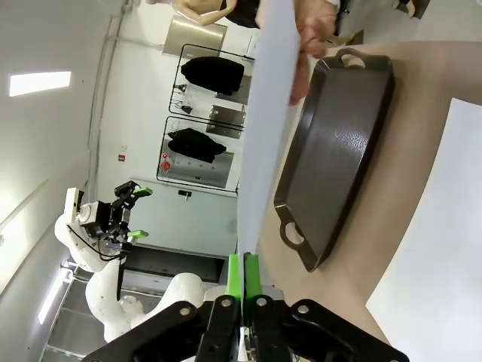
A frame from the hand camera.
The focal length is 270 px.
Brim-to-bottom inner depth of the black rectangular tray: 2.3 cm
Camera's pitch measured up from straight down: 77°
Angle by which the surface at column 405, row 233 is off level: 0°
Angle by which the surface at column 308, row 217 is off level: 1°
